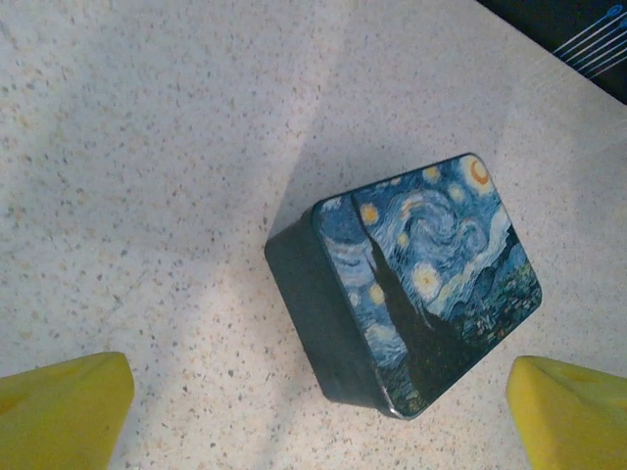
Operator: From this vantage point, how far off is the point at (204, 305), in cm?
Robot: 24 cm
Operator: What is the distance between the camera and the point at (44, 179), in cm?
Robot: 21 cm
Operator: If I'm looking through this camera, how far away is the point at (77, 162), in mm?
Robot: 225 mm
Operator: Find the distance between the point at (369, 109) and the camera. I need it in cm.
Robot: 36 cm
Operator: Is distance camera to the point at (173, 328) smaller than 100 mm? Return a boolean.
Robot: false
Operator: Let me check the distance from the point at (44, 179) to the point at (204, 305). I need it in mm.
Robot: 116 mm
